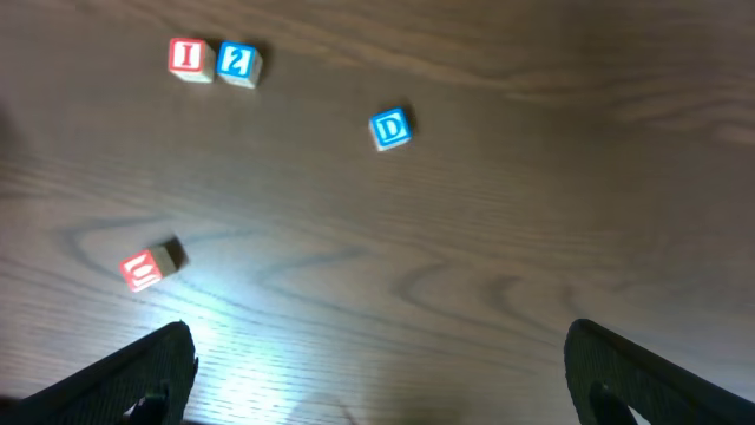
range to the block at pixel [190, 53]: 34cm
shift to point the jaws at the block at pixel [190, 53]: 17cm left; 6cm up
